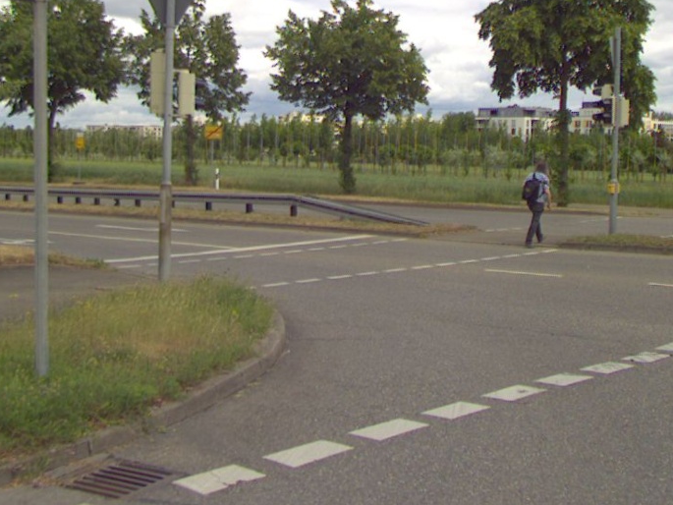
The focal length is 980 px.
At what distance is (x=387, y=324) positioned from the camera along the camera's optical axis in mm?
10290

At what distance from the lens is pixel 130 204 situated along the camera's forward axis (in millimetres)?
33846

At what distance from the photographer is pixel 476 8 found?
114 ft

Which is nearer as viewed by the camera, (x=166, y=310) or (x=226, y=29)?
(x=166, y=310)

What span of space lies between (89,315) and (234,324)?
1.23 meters

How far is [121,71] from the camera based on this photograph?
53.2 meters

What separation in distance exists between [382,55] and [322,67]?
2613 mm

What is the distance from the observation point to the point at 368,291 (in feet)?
43.7

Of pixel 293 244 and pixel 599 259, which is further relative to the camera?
pixel 293 244

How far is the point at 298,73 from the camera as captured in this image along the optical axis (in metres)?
42.2

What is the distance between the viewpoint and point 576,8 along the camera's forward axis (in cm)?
3331

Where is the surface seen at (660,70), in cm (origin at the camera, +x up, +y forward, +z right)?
(590, 3305, 1082)

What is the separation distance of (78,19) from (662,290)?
1744 inches

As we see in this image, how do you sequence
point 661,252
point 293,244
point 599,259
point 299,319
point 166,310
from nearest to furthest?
1. point 166,310
2. point 299,319
3. point 599,259
4. point 661,252
5. point 293,244

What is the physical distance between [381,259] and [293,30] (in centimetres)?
2554

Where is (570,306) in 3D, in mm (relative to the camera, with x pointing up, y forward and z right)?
(-592, 11690, 2714)

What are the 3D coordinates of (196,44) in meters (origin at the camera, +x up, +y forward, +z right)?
(9.63, 46.08, -6.75)

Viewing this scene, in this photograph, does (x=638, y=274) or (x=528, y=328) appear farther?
(x=638, y=274)

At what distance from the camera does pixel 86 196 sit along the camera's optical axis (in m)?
43.4

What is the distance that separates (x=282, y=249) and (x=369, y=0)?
23.3m

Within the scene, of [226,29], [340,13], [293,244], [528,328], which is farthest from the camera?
[226,29]

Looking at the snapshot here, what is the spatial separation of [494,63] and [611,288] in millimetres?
22196

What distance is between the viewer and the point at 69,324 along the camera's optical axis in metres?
7.20
